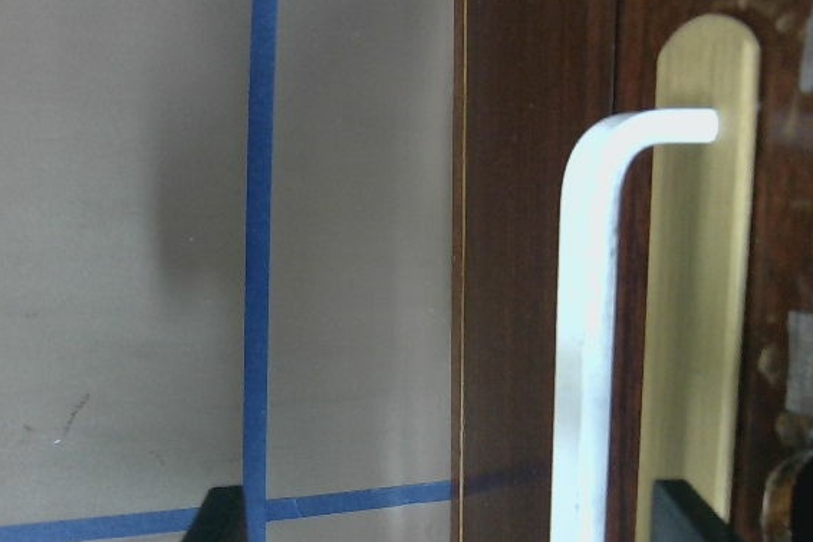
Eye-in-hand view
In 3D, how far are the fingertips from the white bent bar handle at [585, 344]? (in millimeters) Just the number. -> 51
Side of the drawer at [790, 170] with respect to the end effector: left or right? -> right
